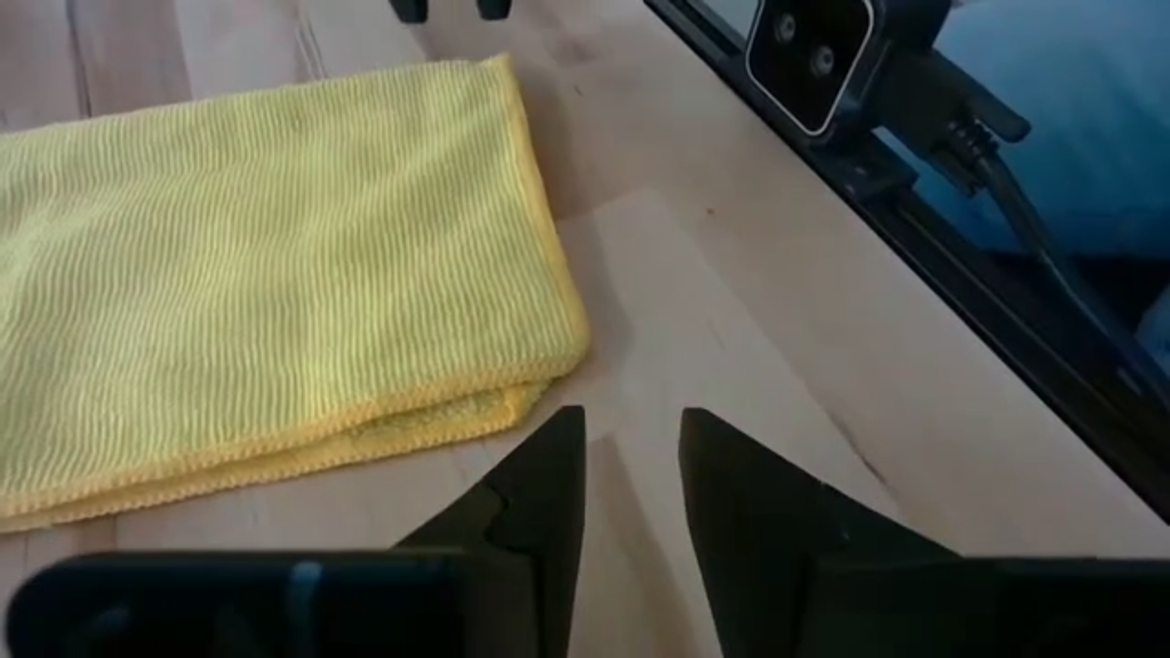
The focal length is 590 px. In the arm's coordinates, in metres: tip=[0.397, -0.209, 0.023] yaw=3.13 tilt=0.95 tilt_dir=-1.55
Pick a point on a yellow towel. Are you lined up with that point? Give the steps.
Yellow towel: pixel (289, 302)
Spot straight below the gripper: (640, 497)
Gap right in the picture: about -0.098 m
Gap up in the picture: about 0.056 m
Picture right, in the arm's axes = (cos(yaw), sin(yaw)) = (cos(3.13), sin(3.13)) = (-1.000, 0.012)
Picture up, in the arm's axes = (-sin(yaw), cos(yaw)) = (-0.012, -1.000)
Move = gap right * picture right + gap up * picture up = -0.098 * (-1.000, 0.012) + 0.056 * (-0.012, -1.000) = (0.097, -0.057) m
Goal = tip + move = (0.397, -0.209) + (0.097, -0.057) = (0.494, -0.266) m
Length of the move = sqrt(0.097^2 + (-0.057)^2) = 0.113 m
Lined up (within 0.02 m)? 0.113 >= 0.02, so no
